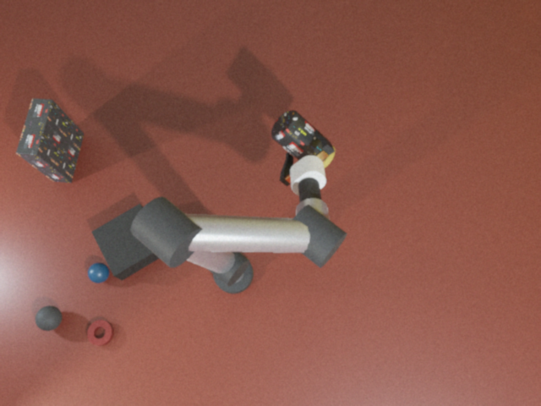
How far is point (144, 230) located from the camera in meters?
0.805

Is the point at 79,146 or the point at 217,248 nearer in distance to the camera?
the point at 217,248

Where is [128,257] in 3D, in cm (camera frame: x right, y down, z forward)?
(-38.3, 14.7, 135.2)

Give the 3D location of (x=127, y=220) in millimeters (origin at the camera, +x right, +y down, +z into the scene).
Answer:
(-395, 48, 1387)

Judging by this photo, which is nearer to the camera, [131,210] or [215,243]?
[215,243]

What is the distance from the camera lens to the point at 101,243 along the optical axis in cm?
137.0

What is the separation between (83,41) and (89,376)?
1068mm

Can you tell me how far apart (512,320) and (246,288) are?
0.696 m

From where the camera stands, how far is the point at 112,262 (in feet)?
4.429

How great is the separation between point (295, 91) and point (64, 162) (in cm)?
71.9

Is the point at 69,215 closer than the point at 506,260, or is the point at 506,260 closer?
the point at 506,260

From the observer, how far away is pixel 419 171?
4.744ft

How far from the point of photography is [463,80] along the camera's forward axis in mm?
1531

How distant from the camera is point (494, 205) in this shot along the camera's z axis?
1398 mm

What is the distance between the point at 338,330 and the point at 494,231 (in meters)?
0.506

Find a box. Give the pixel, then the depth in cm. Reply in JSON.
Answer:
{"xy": [50, 140], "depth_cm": 137.3}

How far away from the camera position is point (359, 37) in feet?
5.272

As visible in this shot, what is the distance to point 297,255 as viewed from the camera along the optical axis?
1.391 m
